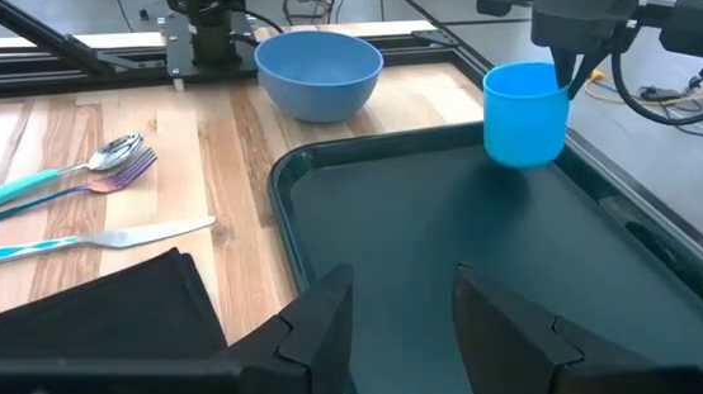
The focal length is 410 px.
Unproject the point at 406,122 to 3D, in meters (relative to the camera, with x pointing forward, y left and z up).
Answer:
(0.530, -0.071, 0.096)

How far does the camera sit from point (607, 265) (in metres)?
0.37

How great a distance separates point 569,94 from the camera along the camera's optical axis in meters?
0.39

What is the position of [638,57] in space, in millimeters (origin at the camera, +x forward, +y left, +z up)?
(2993, -2135, 1037)

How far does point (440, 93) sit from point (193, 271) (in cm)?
42.5

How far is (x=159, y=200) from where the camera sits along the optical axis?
39.4cm

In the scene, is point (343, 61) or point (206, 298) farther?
point (343, 61)

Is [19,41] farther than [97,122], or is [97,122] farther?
[19,41]

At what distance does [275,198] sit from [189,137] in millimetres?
165

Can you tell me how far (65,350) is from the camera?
0.909 feet

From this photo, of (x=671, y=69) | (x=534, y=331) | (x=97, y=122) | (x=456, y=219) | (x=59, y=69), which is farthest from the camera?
(x=671, y=69)

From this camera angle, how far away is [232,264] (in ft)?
1.14

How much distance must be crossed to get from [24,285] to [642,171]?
2.42 m

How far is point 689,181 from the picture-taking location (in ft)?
6.50

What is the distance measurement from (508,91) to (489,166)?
0.09m

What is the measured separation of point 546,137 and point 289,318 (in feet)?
1.33

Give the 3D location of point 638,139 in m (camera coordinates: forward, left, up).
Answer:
(2.231, -1.598, 0.318)

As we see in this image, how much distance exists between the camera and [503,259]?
0.37 m

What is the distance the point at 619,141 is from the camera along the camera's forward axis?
220.6 cm

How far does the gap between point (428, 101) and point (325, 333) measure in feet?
1.78

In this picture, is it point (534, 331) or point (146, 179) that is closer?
point (534, 331)

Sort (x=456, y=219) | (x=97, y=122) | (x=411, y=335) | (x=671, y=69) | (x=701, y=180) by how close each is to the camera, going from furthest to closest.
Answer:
(x=671, y=69)
(x=701, y=180)
(x=97, y=122)
(x=456, y=219)
(x=411, y=335)

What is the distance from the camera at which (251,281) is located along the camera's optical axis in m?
0.33
